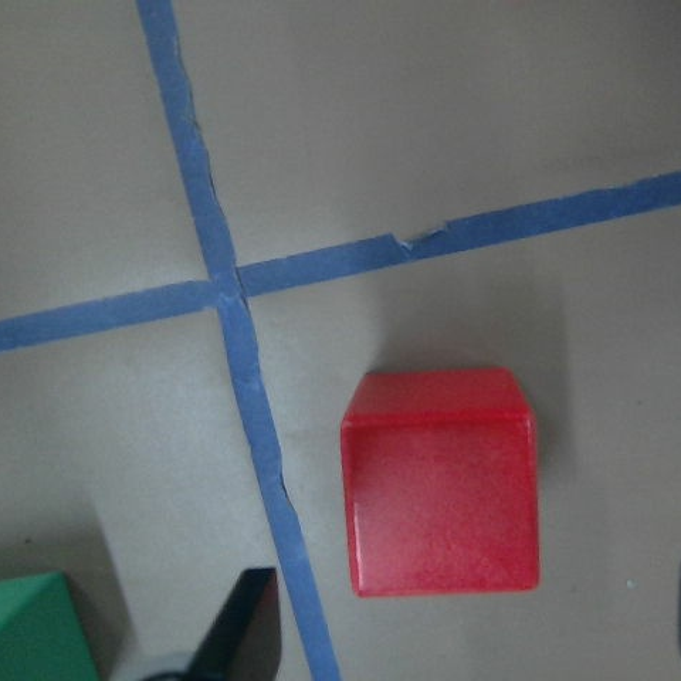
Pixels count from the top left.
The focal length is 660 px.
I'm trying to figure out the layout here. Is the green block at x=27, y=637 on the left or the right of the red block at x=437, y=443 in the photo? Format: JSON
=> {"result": "left"}
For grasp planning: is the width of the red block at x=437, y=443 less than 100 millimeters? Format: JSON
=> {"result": true}
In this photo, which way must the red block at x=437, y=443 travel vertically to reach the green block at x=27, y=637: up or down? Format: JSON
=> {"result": "down"}
